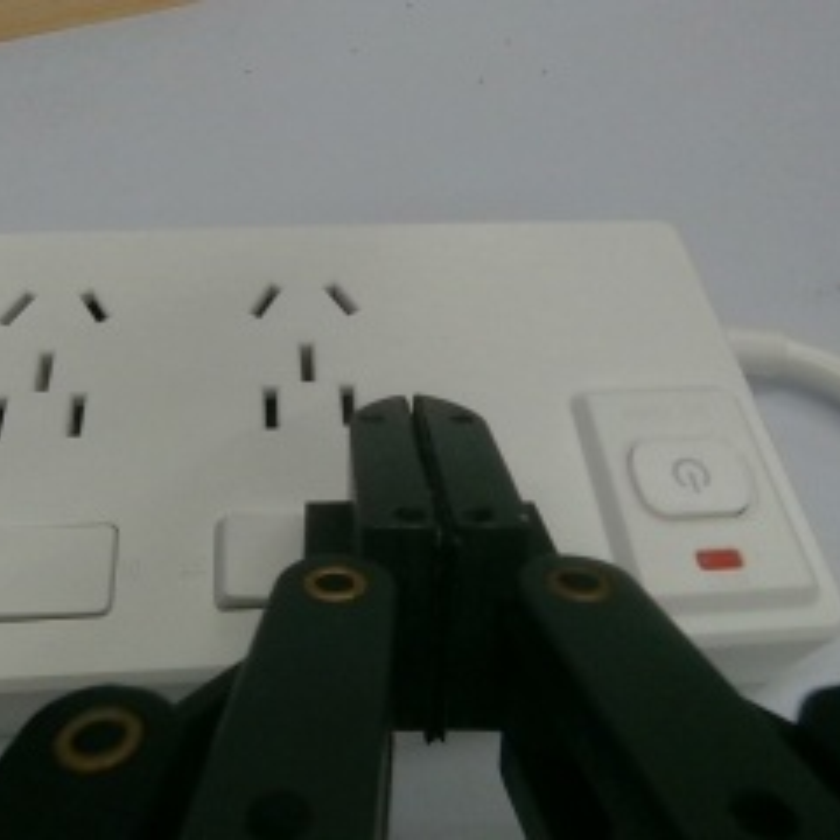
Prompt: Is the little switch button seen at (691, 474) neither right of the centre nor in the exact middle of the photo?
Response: No

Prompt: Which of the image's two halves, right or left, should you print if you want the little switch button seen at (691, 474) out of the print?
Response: Left

